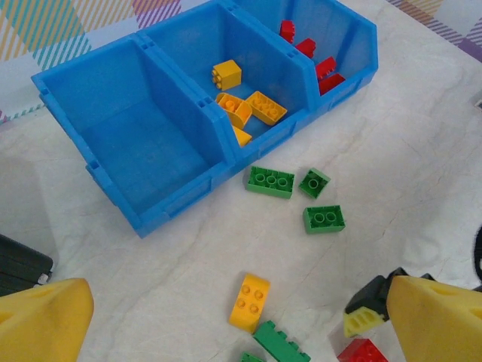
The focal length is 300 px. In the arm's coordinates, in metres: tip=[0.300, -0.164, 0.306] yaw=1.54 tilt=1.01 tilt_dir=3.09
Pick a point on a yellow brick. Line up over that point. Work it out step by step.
Yellow brick: at (245, 317)
Where the gripper would land: (229, 343)
Error right in the image ≈ 0.018 m
Error up in the image ≈ 0.026 m
Image right, in the arm's axes = (cos(yaw), sin(yaw)) = (cos(1.54), sin(1.54)) = (0.031, 1.000)
Image up, in the arm's axes = (-sin(yaw), cos(yaw)) = (-1.000, 0.031)
Move = error right × image right + error up × image up = 0.018 × (0.031, 1.000) + 0.026 × (-1.000, 0.031) = (-0.025, 0.019) m
Goal = tip + move = (0.300, -0.164) + (-0.025, 0.019) = (0.275, -0.145) m
Length of the move = √((-0.025)² + 0.019²) = 0.031 m
Lined up already (within 0.02 m)? 0.031 ≥ 0.02, so no
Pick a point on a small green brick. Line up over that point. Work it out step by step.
Small green brick: at (315, 180)
Where the gripper would land: (229, 343)
Error right in the image ≈ 0.120 m
Error up in the image ≈ 0.203 m
Image right, in the arm's axes = (cos(yaw), sin(yaw)) = (cos(1.54), sin(1.54)) = (0.031, 1.000)
Image up, in the arm's axes = (-sin(yaw), cos(yaw)) = (-1.000, 0.031)
Move = error right × image right + error up × image up = 0.120 × (0.031, 1.000) + 0.203 × (-1.000, 0.031) = (-0.199, 0.126) m
Goal = tip + move = (0.300, -0.164) + (-0.199, 0.126) = (0.101, -0.038) m
Length of the move = √((-0.199)² + 0.126²) = 0.236 m
Lined up already (within 0.02 m)? 0.236 ≥ 0.02, so no
